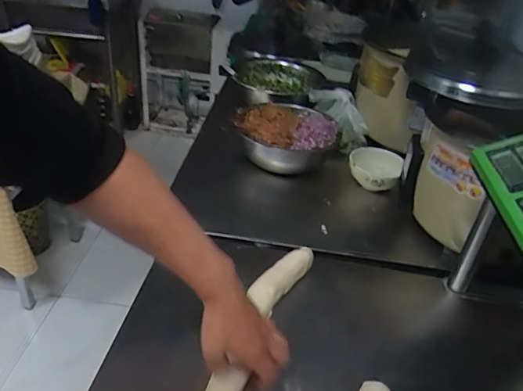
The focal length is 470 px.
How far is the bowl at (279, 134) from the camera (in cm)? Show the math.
Edge pixels: (235, 127), (337, 127)
Real span ~ 23.4 cm
Apparent span = 337 - 235 = 102 px
Distance = focal length * real span / apparent span = 470 * 23.4 / 102 = 107.8 cm
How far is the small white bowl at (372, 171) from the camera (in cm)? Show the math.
Edge pixels: (348, 163), (403, 163)
Real span ~ 12.0 cm
Apparent span = 403 - 348 = 55 px
Distance = focal length * real span / apparent span = 470 * 12.0 / 55 = 102.5 cm
